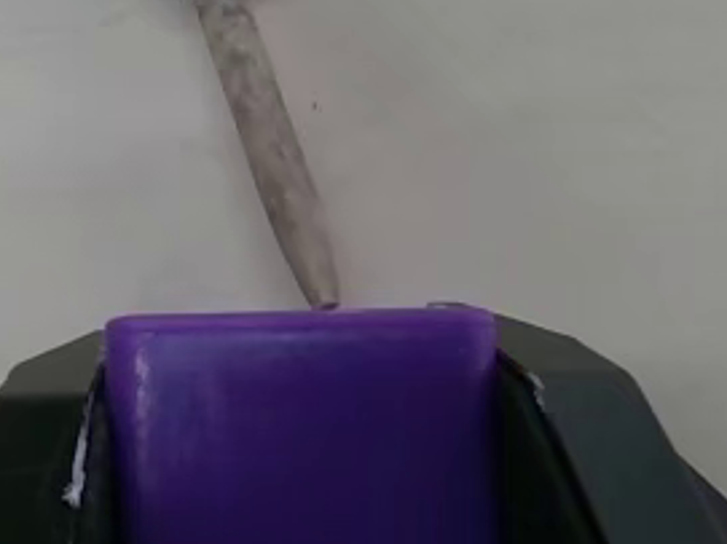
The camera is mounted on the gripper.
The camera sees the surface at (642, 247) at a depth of 4.4 inches.
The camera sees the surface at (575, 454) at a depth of 2.8 inches.
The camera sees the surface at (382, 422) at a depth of 3.1 inches.
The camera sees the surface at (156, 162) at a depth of 4.3 inches.
